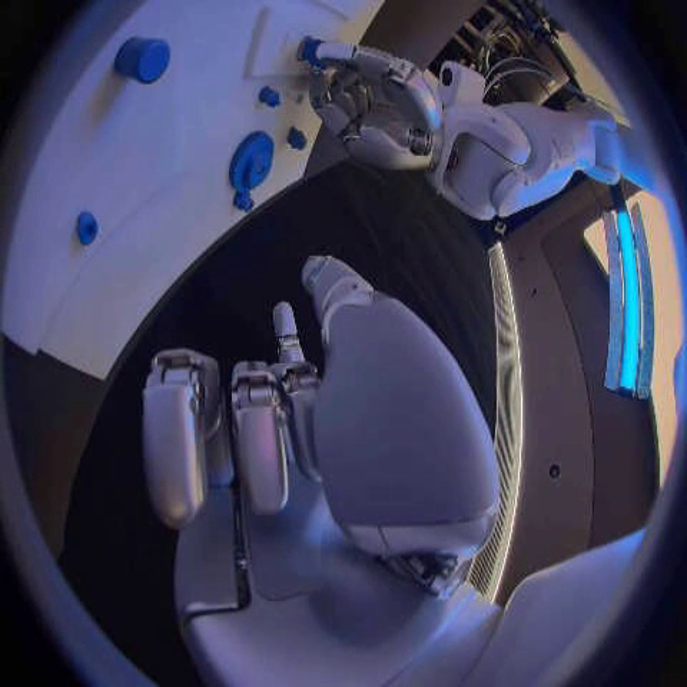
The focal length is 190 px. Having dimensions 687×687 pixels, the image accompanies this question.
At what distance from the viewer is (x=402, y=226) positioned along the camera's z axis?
1103mm

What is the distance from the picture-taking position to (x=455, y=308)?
3.857ft

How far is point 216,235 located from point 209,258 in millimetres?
30

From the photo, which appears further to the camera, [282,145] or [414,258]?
[414,258]

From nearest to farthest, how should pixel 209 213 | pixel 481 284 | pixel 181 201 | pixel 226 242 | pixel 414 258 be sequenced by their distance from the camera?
pixel 181 201, pixel 209 213, pixel 226 242, pixel 414 258, pixel 481 284

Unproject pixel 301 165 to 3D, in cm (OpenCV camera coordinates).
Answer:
(-6.5, -24.8, 28.3)

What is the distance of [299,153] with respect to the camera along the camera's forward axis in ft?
0.832

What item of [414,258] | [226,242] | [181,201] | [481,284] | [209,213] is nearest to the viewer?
[181,201]

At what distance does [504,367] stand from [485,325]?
34.3 centimetres

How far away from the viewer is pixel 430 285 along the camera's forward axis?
1083mm

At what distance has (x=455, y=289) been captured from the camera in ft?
4.043

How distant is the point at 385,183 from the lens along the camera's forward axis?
114.5 centimetres

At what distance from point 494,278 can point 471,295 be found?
84.2 centimetres

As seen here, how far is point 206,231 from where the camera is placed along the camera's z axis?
0.626ft

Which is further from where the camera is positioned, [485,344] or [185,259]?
[485,344]

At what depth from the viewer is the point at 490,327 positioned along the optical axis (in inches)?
56.01

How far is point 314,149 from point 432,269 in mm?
1088

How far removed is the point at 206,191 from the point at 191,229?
3.9 centimetres

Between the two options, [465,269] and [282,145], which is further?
[465,269]

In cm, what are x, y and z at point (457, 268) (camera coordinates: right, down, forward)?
(93.9, -47.0, 133.1)

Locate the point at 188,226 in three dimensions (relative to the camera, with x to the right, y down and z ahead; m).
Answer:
(-0.161, -0.099, 0.158)

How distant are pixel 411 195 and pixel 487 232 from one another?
1546 millimetres

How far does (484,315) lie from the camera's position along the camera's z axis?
1401mm
